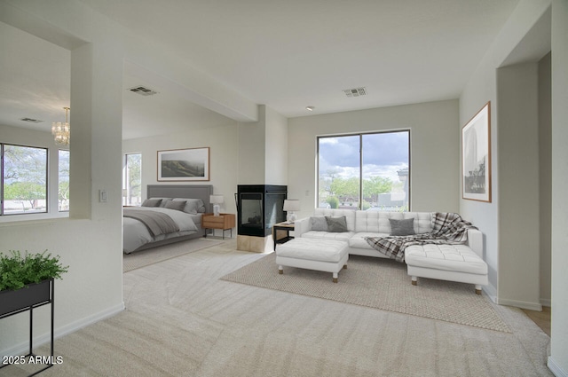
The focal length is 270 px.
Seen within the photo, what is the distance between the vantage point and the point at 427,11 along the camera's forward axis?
2496 millimetres

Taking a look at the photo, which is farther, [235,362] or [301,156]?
[301,156]

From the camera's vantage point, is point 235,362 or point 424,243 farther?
point 424,243

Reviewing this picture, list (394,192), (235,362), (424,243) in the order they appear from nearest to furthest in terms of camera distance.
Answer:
(235,362) → (424,243) → (394,192)

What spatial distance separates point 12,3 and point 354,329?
3.58m

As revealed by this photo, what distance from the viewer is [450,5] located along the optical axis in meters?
2.41

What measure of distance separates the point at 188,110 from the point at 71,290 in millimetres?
4087

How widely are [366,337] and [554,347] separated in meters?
1.18

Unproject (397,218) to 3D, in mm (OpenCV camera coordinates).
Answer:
(2002, 534, 4758)

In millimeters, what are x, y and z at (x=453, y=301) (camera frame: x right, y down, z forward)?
(1809, 1199, 2861)

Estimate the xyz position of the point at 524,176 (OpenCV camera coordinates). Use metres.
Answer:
(2.41, -0.12, 2.69)

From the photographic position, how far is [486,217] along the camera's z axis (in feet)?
10.5

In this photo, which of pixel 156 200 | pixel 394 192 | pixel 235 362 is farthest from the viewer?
pixel 156 200

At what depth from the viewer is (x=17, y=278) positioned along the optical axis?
1.63 meters

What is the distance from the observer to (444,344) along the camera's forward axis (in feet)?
6.75

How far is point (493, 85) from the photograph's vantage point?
9.61ft

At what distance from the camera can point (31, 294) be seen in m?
1.69

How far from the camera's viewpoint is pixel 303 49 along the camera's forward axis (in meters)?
3.17

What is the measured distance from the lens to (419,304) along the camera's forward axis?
2777 millimetres

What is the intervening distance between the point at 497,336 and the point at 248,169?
4334 mm

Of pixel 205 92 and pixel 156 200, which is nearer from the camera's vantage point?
pixel 205 92

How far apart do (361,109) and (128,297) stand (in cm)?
509

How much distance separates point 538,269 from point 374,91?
127 inches
